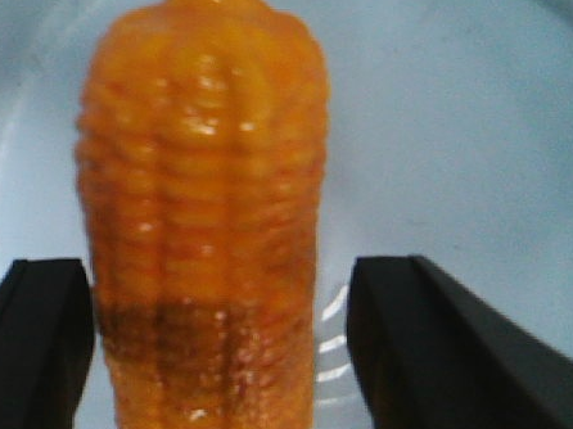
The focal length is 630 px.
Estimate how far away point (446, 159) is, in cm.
14.3
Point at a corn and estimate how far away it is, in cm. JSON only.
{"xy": [203, 121], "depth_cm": 10.2}
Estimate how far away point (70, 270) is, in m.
0.11
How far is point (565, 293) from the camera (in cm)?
14.2
